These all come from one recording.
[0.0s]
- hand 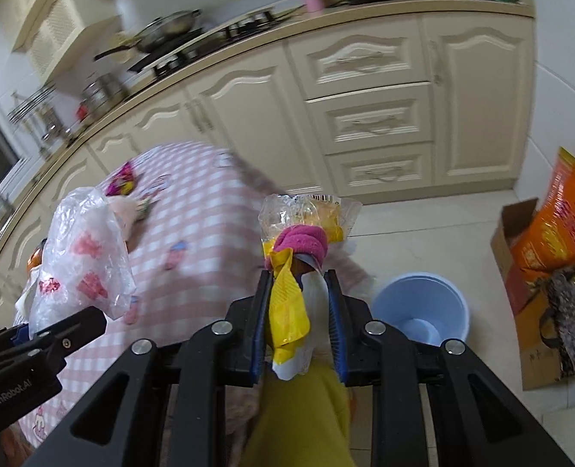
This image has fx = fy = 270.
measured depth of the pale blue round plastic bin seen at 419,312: 691mm
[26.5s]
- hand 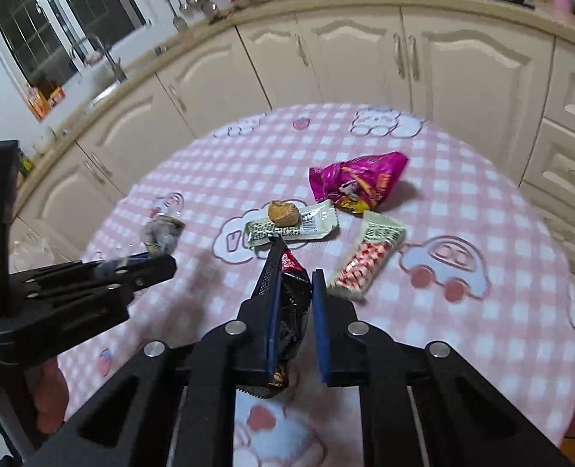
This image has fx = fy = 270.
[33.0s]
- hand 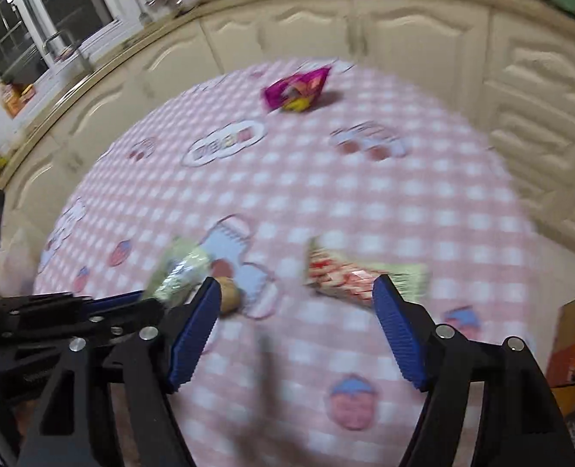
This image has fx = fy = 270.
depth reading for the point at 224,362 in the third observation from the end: 73mm
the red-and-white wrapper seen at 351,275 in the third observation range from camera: 141mm
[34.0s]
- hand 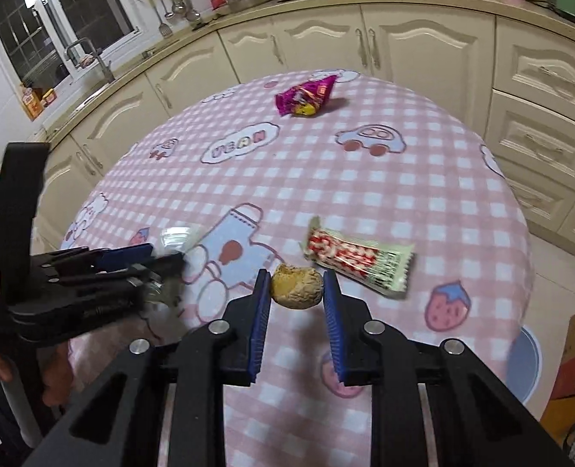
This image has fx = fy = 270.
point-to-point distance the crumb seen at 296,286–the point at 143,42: 1858mm
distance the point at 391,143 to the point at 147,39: 1791mm
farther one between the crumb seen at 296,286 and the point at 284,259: the point at 284,259
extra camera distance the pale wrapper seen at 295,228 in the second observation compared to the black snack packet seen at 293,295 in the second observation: 91mm
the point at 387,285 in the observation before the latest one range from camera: 106mm
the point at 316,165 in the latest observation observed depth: 223mm
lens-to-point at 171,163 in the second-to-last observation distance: 268mm
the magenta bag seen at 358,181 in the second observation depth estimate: 184mm
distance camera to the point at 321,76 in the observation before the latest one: 226mm
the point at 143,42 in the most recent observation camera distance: 1175mm
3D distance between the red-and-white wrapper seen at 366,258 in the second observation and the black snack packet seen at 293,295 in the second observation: 76mm
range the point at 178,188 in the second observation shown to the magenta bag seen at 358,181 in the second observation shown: 228mm
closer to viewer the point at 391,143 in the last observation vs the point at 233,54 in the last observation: the point at 391,143 in the last observation
